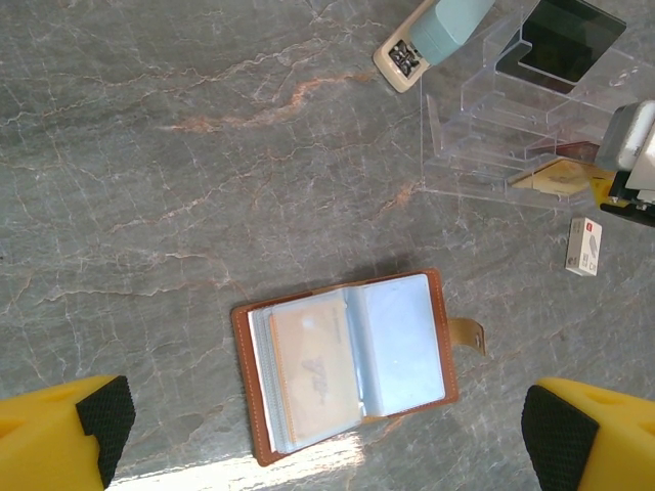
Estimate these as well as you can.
For the TCP to aim directly at the dark card located at [562, 42], the required in-plane correction is 6.2 in right and 3.1 in up.
The pale pocketed card located at [308, 373] has a depth from the camera of 10.5 in.
With respect to the fingers, the card holder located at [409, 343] is located on the right.
Measured left/right from the fingertips, the pale pocketed card located at [308, 373] sits 0.5 in left.
